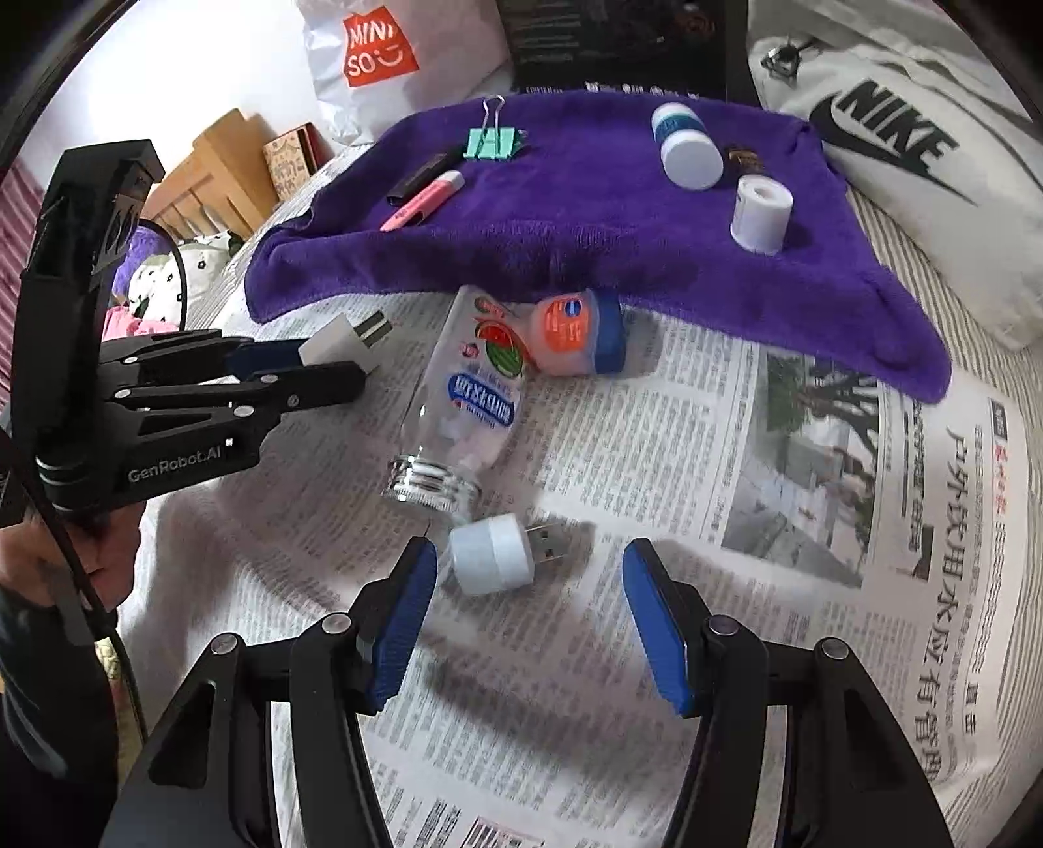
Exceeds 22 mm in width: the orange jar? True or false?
true

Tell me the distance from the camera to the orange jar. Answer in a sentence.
It's roughly 140 mm from the lens.

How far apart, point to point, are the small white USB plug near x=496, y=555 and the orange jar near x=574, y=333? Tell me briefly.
Around 81 mm, point to point.

